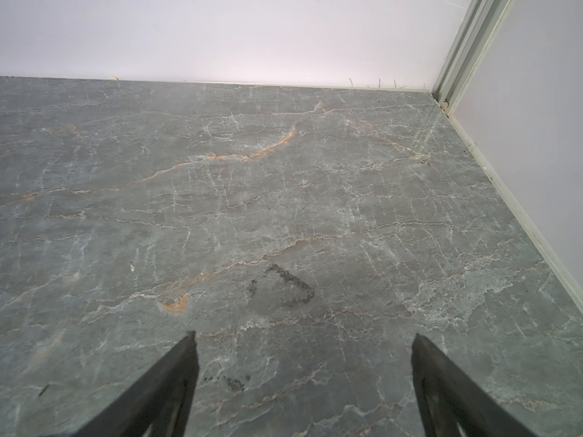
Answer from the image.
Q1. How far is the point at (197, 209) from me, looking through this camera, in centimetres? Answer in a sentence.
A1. From the lens, the point at (197, 209) is about 23.0 centimetres away.

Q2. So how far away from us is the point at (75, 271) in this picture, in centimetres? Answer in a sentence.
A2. Measured from the camera, the point at (75, 271) is 19.4 centimetres away.

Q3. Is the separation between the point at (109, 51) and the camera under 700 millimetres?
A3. yes

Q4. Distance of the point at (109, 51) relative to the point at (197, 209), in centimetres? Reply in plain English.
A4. Straight-line distance, the point at (197, 209) to the point at (109, 51): 31.3 centimetres.

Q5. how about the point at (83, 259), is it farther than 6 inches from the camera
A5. yes

